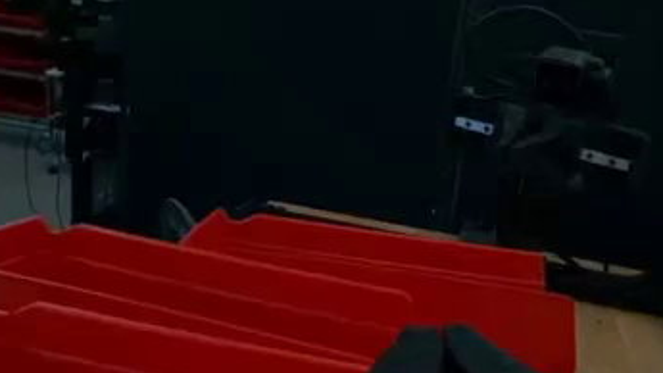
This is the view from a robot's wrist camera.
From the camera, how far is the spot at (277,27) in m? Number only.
1.51
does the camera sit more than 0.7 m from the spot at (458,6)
yes
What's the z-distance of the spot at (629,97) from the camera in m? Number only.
1.37
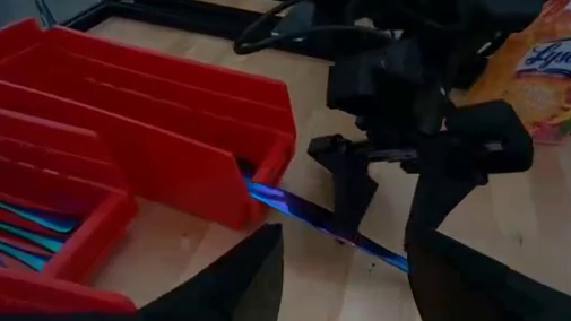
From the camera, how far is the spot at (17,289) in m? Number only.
0.19
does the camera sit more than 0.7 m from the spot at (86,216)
no
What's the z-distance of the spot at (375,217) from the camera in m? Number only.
0.35
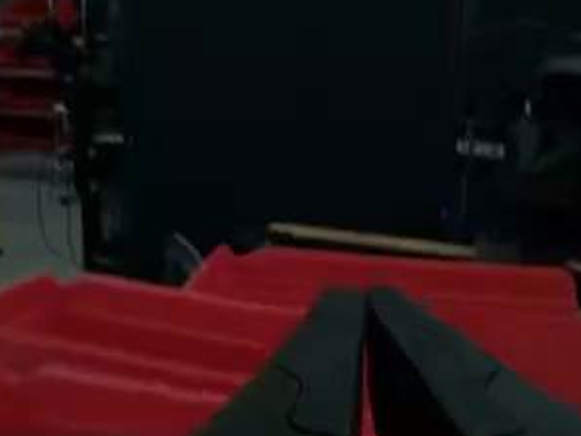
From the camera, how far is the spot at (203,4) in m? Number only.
1.50
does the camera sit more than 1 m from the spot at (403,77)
yes
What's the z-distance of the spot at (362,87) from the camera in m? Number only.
1.44
